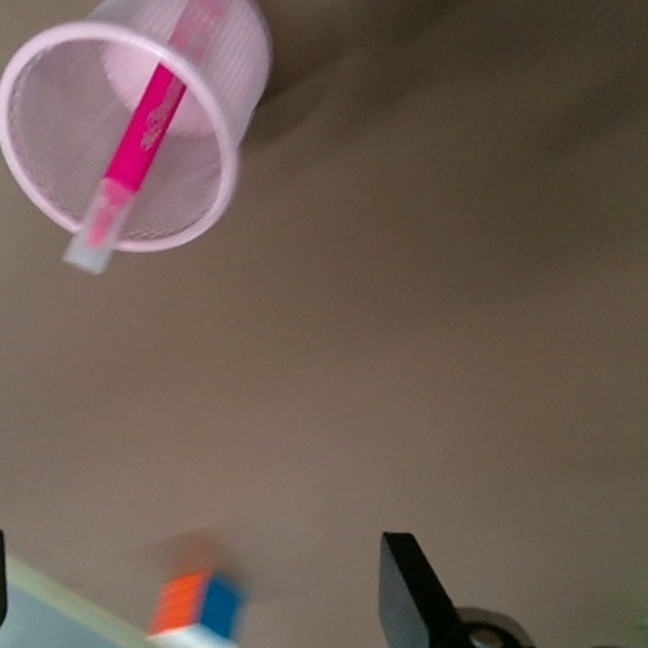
The arm's lateral step to align the jaws with the pink marker near (x=91, y=248) is 4.6 cm to the left.
Moving straight along its axis, the tool tip reaches the level of the pink marker near (x=91, y=248) after 9.0 cm.
